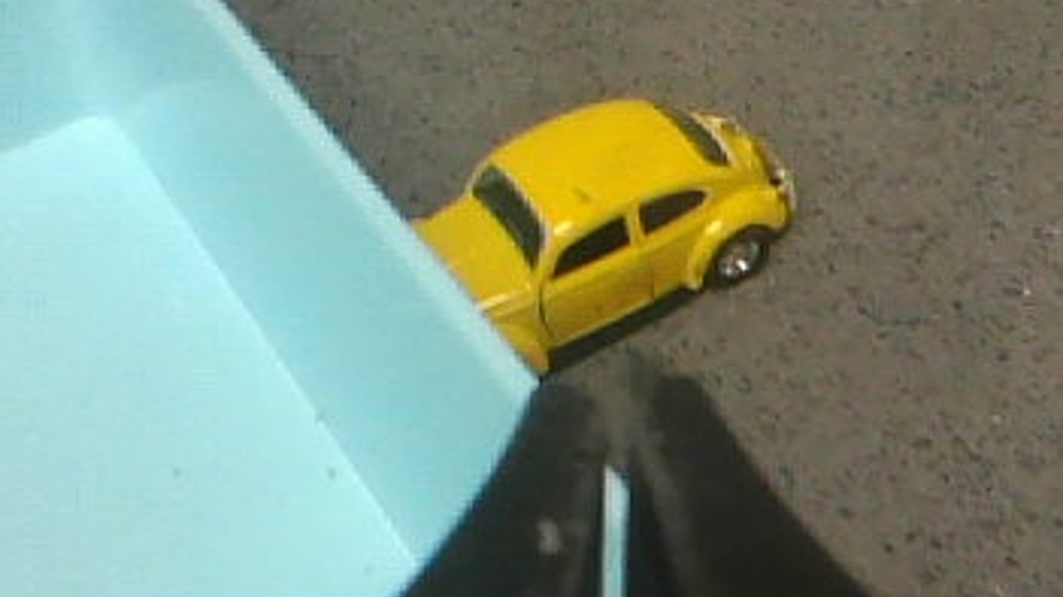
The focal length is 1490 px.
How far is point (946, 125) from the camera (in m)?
0.397
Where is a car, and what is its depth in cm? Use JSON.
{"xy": [622, 204], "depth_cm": 33.1}
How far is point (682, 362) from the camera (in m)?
0.343
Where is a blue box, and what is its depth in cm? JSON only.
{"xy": [65, 395], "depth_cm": 33.3}
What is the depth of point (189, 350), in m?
0.341
